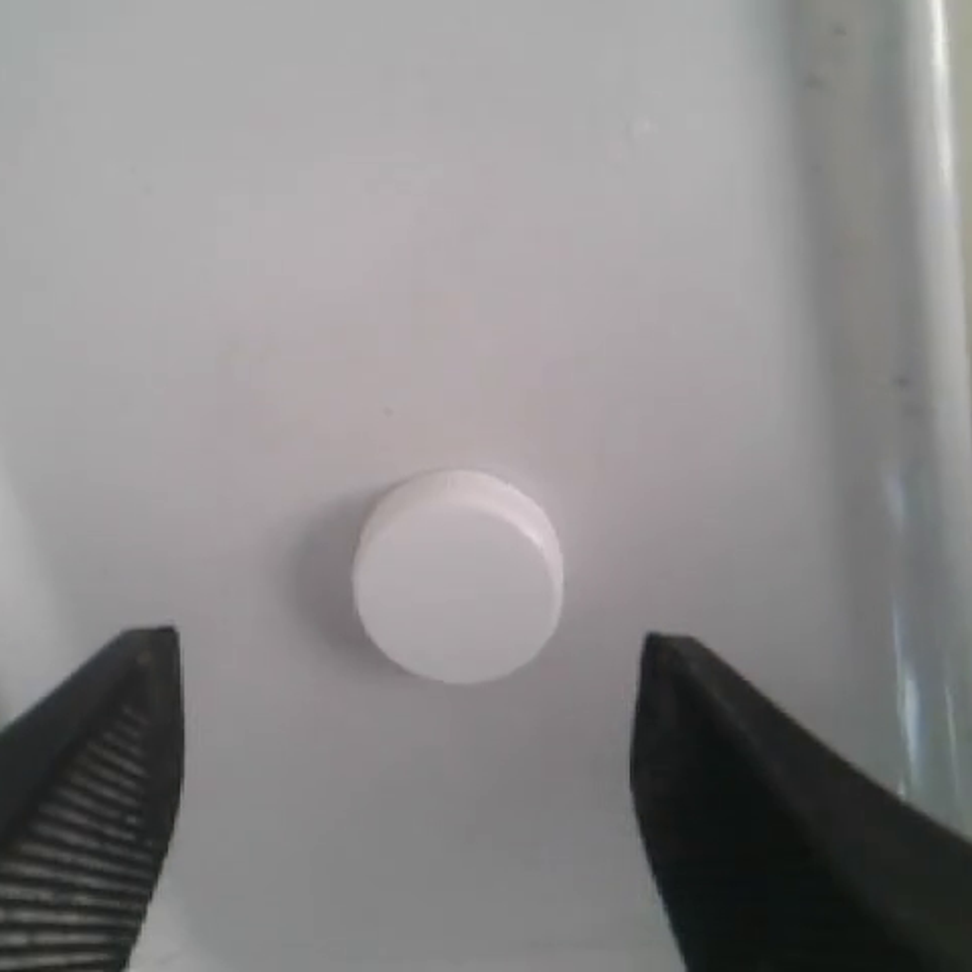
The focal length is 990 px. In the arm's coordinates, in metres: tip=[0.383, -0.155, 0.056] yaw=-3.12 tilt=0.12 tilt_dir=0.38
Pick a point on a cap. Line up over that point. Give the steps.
Cap: pixel (460, 576)
Where the gripper would land: (457, 478)
Error right in the picture ~ 0.002 m
Error up in the picture ~ -0.017 m
Picture right, in the arm's axes = (cos(yaw), sin(yaw)) = (cos(-3.12), sin(-3.12)) = (-1.000, -0.022)
Picture up, in the arm's axes = (-sin(yaw), cos(yaw)) = (0.022, -1.000)
Move = error right * picture right + error up * picture up = 0.002 * (-1.000, -0.022) + (-0.017) * (0.022, -1.000) = (-0.002, 0.017) m
New position = tip + move = (0.383, -0.155) + (-0.002, 0.017) = (0.381, -0.138) m
Distance to move = sqrt((-0.002)**2 + 0.017**2) = 0.017 m
Lined up before moving (within 0.02 m)? 0.017 < 0.02, so yes
